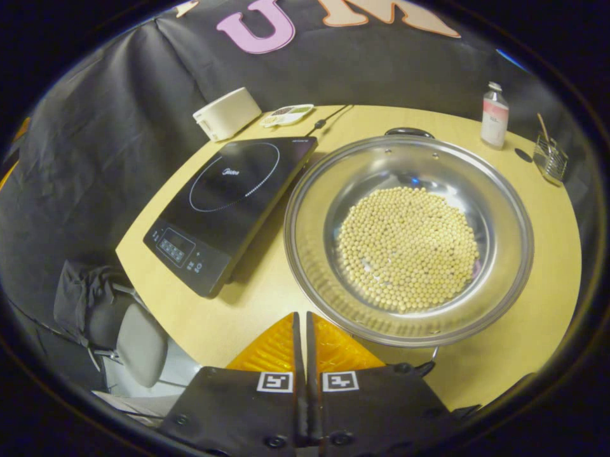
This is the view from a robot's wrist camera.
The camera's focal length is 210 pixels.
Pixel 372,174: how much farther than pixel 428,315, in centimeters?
10.8 cm.
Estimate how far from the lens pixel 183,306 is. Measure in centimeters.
26.2 cm.
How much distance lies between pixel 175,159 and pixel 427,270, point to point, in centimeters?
103.3 cm.
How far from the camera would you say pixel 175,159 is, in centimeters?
77.0 cm.
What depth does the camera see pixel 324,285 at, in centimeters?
19.6 cm.
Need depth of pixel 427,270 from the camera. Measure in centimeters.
20.5 cm.
